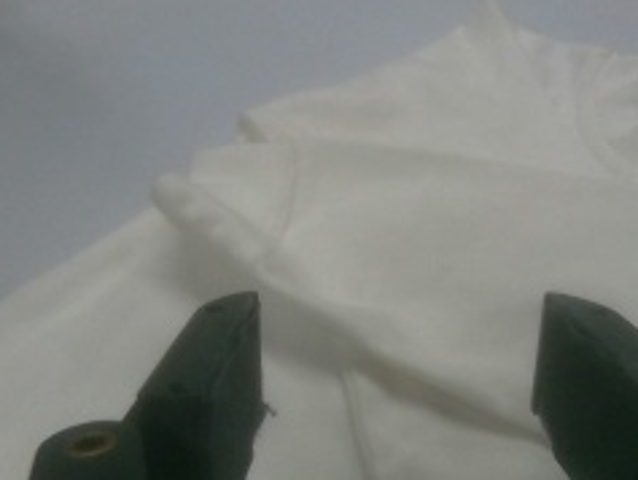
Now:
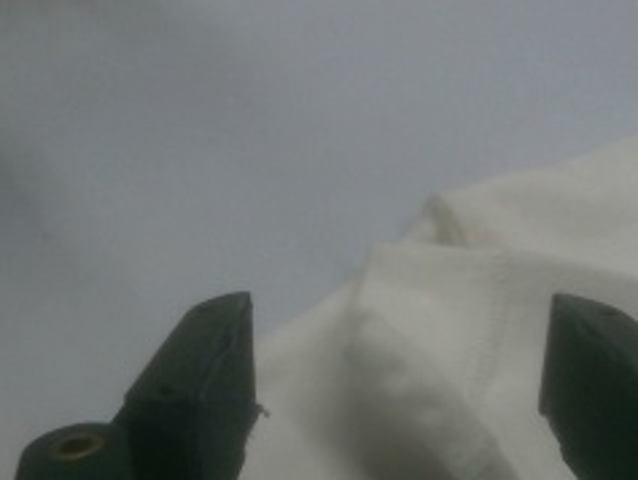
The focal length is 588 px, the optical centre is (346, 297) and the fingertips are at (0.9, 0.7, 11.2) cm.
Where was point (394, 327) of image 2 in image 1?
[210, 198]
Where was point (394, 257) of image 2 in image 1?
[212, 157]
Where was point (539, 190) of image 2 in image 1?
[324, 100]
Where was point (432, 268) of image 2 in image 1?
[241, 160]
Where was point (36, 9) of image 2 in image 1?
out of view
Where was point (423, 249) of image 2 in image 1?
[234, 148]
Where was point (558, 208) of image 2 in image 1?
[339, 111]
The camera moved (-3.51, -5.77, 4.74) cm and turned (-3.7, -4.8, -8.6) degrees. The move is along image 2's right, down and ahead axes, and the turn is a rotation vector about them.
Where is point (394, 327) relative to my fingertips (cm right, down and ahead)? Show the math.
Match in image 1: (210, 198)
Lens distortion: small
With the camera's turn undone = (210, 198) rotated by (3.7, 4.8, 8.6) degrees = (278, 145)
Parallax in y = 145 - 327 = -182 px
Pixels from centre = 145 - 297 = -152 px
Depth = (focal length · move down - pixels from centre · move ahead) / parallax = (588 · (-5.77) - (-152) · 4.74) / (-182) = (-3392.76 - (-720.48)) / (-182) = -2672.28 / (-182) = 14.7 cm
Right of the camera = (x - centre x) · depth / focal length = (394 - 346) · 14.7 / 588 = 1.2 cm
Down from the camera = (y - centre y) · depth / focal length = (327 - 297) · 14.7 / 588 = 0.8 cm
Offset = (right, down, depth) - fingertips = (1.2, 0.8, 14.7) - (0.9, 0.7, 11.2) = (0.3, 0.1, 3.5) cm
Between the fingers? no
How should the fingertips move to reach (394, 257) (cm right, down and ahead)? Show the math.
Match in image 1: (212, 157)
Lens distortion: small
With the camera's turn undone = (212, 157) rotated by (3.7, 4.8, 8.6) degrees = (286, 104)
Parallax in y = 104 - 257 = -153 px
Pixels from centre = 104 - 297 = -193 px
Depth = (focal length · move down - pixels from centre · move ahead) / parallax = (588 · (-5.77) - (-193) · 4.74) / (-153) = (-3392.76 - (-914.82)) / (-153) = -2477.94 / (-153) = 16.2 cm
Right of the camera = (x - centre x) · depth / focal length = (394 - 346) · 16.2 / 588 = 1.3 cm
Down from the camera = (y - centre y) · depth / focal length = (257 - 297) · 16.2 / 588 = -1.1 cm
Offset = (right, down, depth) - fingertips = (1.3, -1.1, 16.2) - (0.9, 0.7, 11.2) = (0.4, -1.8, 5.0) cm
Between the fingers? no
